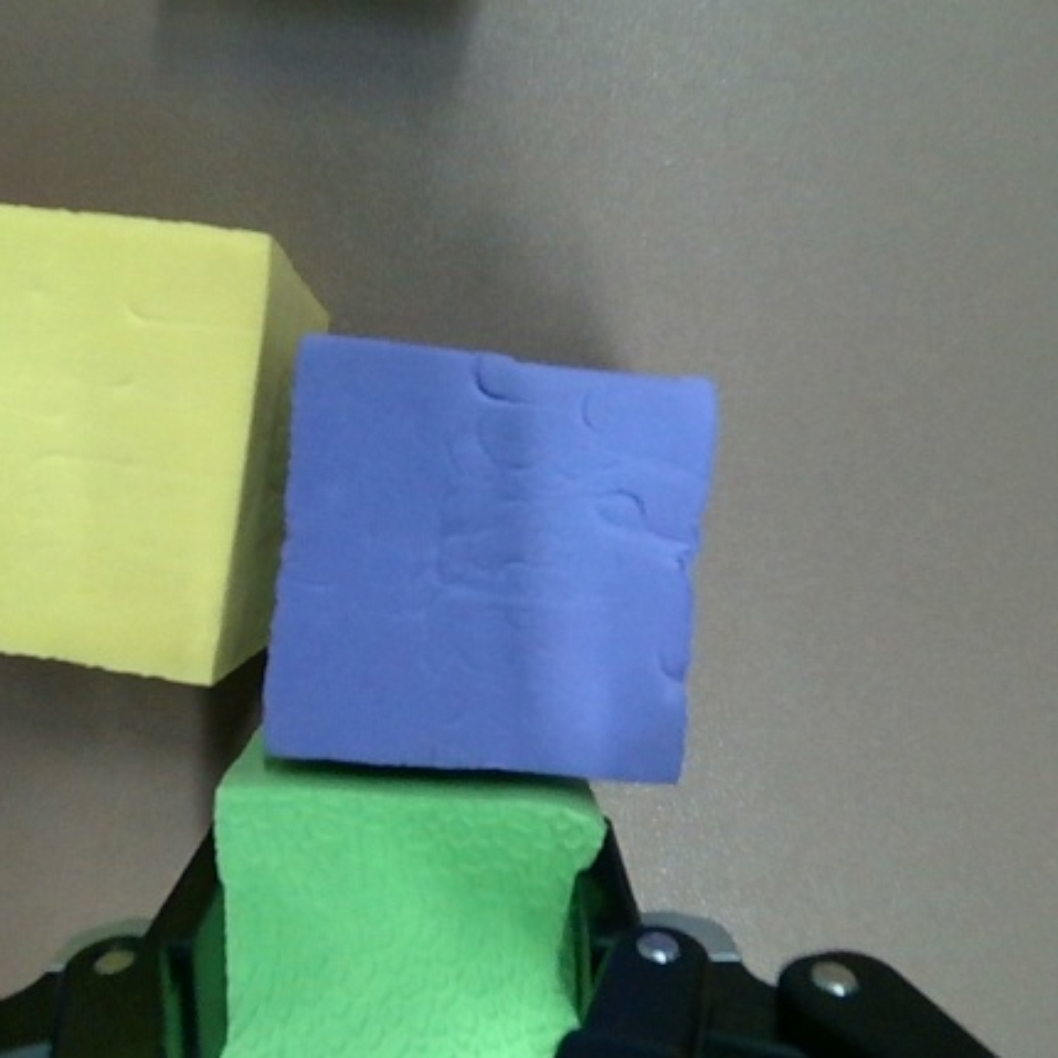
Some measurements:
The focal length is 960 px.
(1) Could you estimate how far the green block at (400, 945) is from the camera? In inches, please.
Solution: The green block at (400, 945) sits about 5.2 inches away.
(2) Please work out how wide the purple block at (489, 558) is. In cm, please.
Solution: 5.7 centimeters, roughly.
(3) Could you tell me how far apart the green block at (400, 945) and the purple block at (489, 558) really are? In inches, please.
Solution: About 2.2 inches, straight-line.
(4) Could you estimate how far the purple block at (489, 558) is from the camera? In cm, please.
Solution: Maybe 13.2 centimeters.
